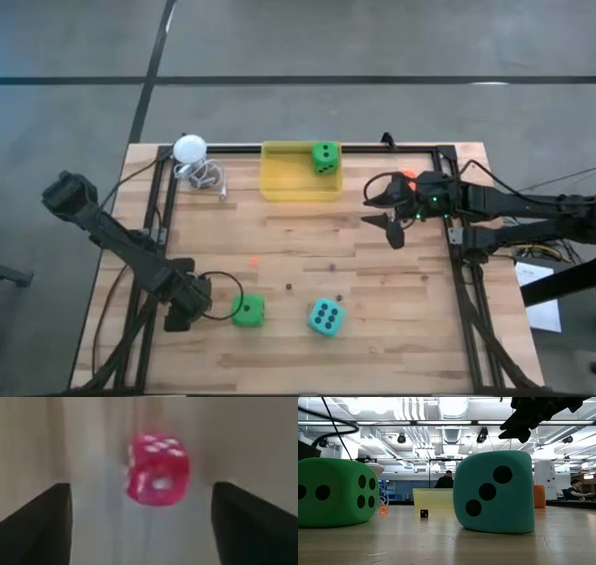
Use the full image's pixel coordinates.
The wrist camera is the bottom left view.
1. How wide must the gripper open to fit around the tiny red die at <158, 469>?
About 0.015 m.
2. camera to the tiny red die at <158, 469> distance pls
About 0.106 m.
